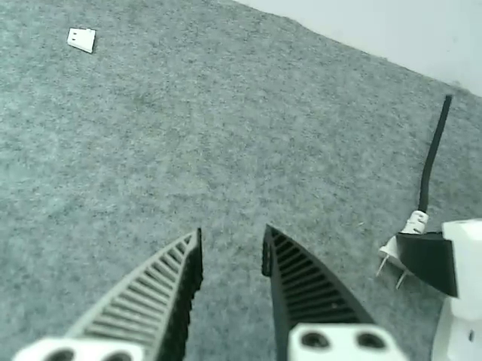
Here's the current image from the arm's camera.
The small white scrap at (82, 40): how wide in centimetres?
-> 1.7 cm
Report the depth value at the small white scrap at (82, 40).
[a] 36.2 cm
[b] 21.7 cm
[c] 60.2 cm
-> b
